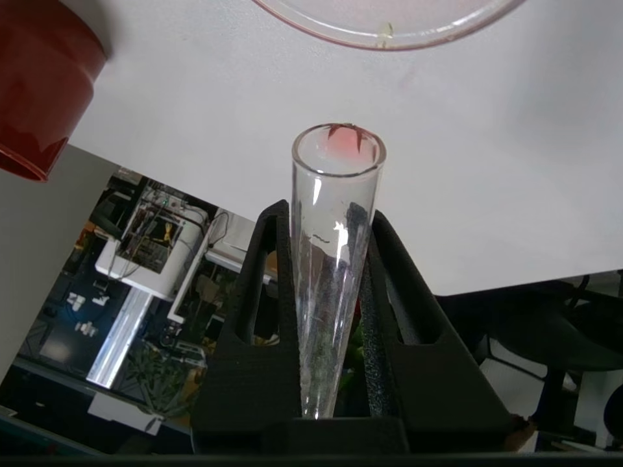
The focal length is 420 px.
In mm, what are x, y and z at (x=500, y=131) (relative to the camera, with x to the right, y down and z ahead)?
(88, -48, 200)

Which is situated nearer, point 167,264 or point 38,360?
point 167,264

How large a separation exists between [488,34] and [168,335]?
334.2cm

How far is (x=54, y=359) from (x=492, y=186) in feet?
12.930

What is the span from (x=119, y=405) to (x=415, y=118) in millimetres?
3838

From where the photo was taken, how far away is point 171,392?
331.0cm

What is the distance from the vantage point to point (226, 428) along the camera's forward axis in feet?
0.219

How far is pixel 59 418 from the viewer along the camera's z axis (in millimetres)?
3296

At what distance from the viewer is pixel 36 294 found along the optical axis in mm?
787

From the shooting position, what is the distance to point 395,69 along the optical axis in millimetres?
186

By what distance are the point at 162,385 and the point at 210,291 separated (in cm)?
86.2

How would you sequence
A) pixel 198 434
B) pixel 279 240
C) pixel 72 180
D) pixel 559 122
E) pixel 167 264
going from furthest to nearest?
1. pixel 167 264
2. pixel 72 180
3. pixel 559 122
4. pixel 279 240
5. pixel 198 434

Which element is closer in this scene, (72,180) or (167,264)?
(72,180)

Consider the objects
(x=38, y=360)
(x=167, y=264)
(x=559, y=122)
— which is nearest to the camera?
(x=559, y=122)

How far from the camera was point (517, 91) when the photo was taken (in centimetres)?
17.3

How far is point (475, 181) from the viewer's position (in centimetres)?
24.7

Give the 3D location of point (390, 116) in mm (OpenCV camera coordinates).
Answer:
(41, -61, 220)

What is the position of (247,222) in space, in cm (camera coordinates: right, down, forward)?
(-43.7, -7.3, 282.2)

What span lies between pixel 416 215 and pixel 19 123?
0.862 feet

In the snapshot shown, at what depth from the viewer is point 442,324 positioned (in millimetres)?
86

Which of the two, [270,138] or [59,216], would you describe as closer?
[270,138]

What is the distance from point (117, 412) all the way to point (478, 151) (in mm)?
3869

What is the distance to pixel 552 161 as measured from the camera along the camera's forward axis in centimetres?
20.6
